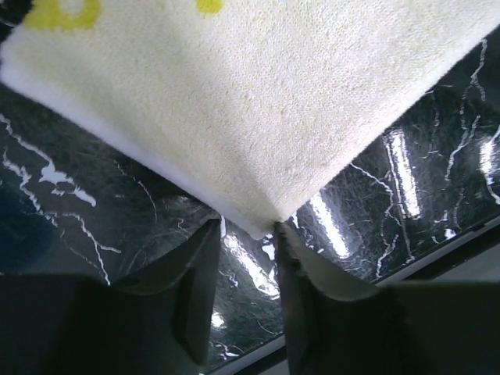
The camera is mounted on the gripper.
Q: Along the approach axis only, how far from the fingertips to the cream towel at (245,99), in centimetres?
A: The cream towel at (245,99) is 1.7 centimetres ahead.
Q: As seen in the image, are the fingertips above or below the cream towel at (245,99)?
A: The fingertips appear below the cream towel at (245,99) in the image.
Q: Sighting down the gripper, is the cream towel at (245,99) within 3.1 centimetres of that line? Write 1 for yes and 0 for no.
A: 0
